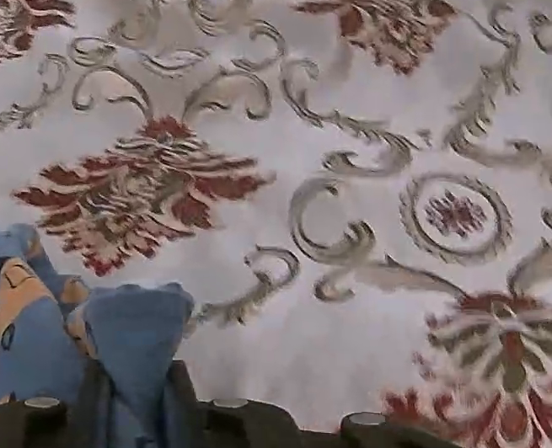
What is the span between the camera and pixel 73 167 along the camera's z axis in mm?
441

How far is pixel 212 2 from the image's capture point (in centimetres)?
56.3

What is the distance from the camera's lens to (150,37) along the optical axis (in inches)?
22.15

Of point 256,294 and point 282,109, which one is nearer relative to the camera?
point 256,294

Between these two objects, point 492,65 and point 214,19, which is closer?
point 492,65

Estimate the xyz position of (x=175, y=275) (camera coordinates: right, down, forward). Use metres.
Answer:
(-0.052, 0.027, 0.325)

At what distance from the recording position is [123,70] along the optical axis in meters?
0.501

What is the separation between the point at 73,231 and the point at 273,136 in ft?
0.579

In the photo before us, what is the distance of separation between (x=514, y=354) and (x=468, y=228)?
112mm

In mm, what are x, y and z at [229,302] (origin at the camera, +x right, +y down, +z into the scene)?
(-22, 37, 299)

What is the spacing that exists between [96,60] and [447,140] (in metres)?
0.294

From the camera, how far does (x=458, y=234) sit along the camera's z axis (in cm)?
33.5

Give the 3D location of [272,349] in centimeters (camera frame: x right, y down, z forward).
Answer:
(-0.1, 5.3, 26.2)

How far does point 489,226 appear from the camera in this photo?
33.9 cm

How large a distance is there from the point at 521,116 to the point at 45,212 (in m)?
0.341

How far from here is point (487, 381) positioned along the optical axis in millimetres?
234

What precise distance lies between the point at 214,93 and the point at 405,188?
194 millimetres

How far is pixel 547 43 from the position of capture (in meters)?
0.457

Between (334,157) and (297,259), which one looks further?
(334,157)

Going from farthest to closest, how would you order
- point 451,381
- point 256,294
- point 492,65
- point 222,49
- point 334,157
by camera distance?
1. point 222,49
2. point 492,65
3. point 334,157
4. point 256,294
5. point 451,381

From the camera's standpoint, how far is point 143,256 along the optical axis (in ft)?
1.107

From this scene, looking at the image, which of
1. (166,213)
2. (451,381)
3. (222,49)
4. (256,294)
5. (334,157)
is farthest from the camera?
(222,49)

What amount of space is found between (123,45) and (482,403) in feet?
1.505
